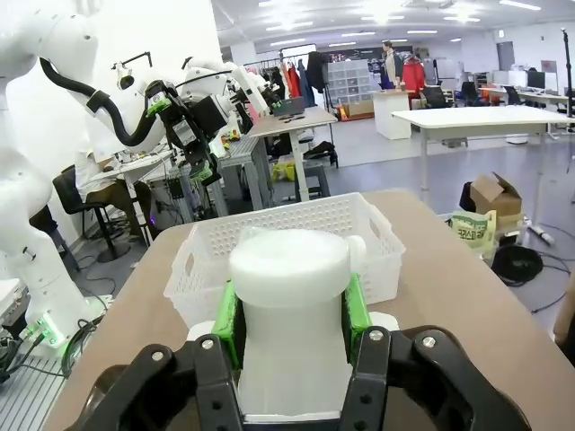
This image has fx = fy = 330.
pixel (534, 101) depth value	435 cm.
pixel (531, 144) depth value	409 cm.
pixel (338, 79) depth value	602 cm.
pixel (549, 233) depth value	185 cm.
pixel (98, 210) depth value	269 cm.
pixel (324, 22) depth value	509 cm.
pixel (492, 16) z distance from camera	471 cm.
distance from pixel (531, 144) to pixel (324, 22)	414 cm.
